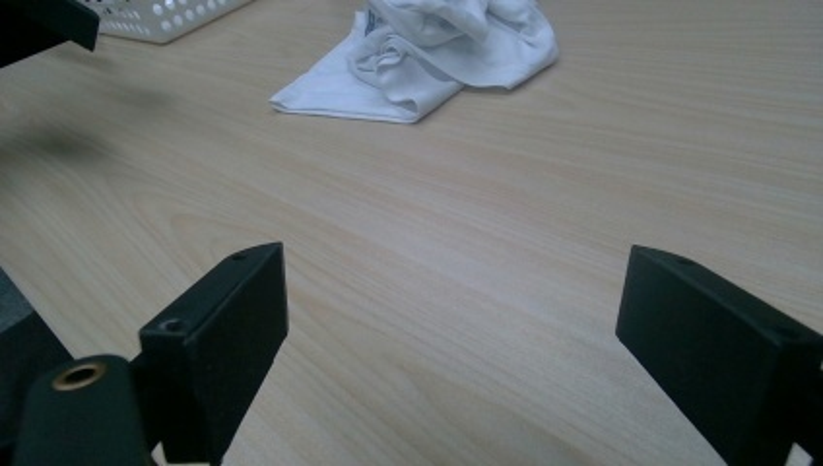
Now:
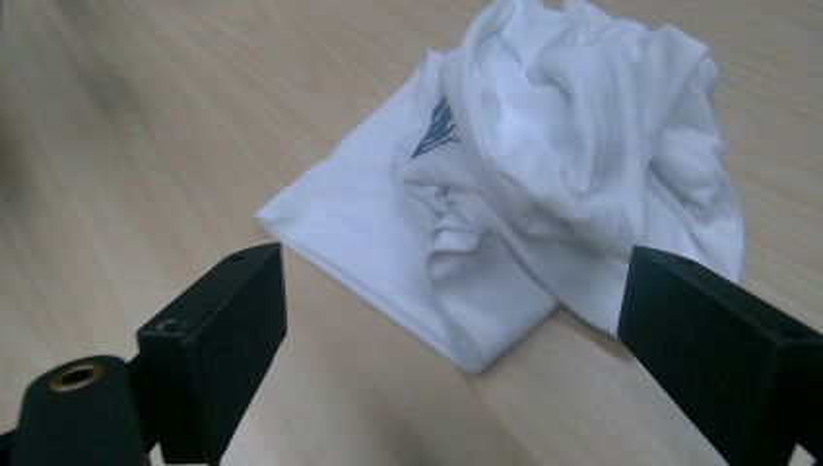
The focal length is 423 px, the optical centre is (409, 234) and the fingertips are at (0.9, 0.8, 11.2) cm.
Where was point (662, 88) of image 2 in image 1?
out of view
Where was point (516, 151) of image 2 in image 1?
out of view
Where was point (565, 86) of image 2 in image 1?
out of view
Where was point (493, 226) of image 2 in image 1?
[409, 48]
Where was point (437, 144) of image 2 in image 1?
[370, 31]
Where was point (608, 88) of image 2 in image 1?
out of view
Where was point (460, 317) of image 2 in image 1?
[401, 98]
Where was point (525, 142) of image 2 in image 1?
out of view
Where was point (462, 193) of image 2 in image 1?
[388, 38]
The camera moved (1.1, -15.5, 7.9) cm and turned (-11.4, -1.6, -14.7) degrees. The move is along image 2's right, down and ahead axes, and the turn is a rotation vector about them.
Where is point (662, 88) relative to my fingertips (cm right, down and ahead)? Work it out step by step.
In image 1: out of view, so can't triangulate
Estimated depth ≈ 15.3 cm
Right of the camera ≈ 9.3 cm
Down from the camera ≈ -5.3 cm
From the fingertips = (right, down, depth) - fingertips = (9.3, -5.3, 15.3) - (0.9, 0.8, 11.2) = (8.4, -6.1, 4.1) cm
Is that point where the fingertips would close? no
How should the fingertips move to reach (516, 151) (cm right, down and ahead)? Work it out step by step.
In image 1: out of view, so can't triangulate
Estimated depth ≈ 14.1 cm
Right of the camera = (x - centre x) × depth / focal length = (516 - 409) × 14.1 / 423 = 3.6 cm
Down from the camera = (y - centre y) × depth / focal length = (151 - 234) × 14.1 / 423 = -2.8 cm
From the fingertips = (right, down, depth) - fingertips = (3.6, -2.8, 14.1) - (0.9, 0.8, 11.2) = (2.7, -3.6, 2.9) cm
Is that point where the fingertips would close? no
